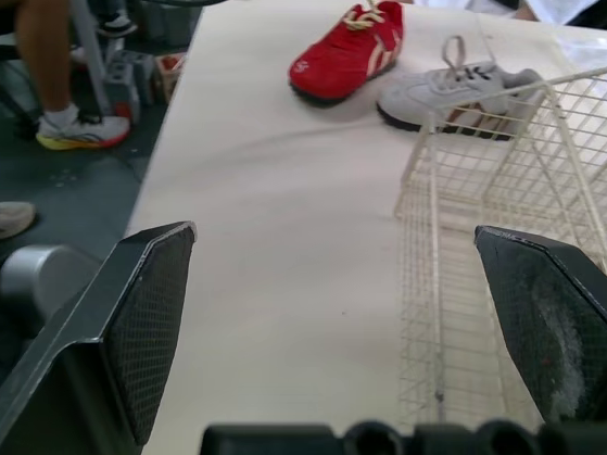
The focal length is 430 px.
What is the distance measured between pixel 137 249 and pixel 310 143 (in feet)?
1.068

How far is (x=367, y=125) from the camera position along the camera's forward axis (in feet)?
1.348

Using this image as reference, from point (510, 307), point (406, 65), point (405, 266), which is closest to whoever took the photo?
point (510, 307)

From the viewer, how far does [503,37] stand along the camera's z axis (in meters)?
0.586

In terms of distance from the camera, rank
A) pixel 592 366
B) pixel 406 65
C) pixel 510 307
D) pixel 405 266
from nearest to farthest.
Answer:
pixel 592 366 → pixel 510 307 → pixel 405 266 → pixel 406 65

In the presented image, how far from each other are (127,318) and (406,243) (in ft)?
0.907

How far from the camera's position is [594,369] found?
62mm

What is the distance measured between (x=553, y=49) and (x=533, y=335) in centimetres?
64.2

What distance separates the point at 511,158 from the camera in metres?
0.343

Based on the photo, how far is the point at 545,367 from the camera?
2.88 inches

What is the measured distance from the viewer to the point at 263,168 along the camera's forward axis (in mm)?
367

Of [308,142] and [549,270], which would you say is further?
[308,142]

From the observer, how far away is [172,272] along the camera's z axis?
0.279ft

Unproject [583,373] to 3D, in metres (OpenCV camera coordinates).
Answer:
(0.043, 0.022, 0.064)

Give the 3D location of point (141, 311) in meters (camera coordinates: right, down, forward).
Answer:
(-0.026, 0.014, 0.069)

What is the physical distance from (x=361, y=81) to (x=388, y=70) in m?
0.067

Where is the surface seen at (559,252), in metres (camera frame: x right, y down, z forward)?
(0.046, 0.004, 0.075)

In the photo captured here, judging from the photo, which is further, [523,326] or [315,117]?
[315,117]

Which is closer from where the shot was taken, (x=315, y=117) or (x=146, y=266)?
(x=146, y=266)

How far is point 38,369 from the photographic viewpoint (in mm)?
55

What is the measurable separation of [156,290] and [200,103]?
0.374 m

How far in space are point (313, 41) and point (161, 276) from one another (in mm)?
488

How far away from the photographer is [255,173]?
0.362 meters
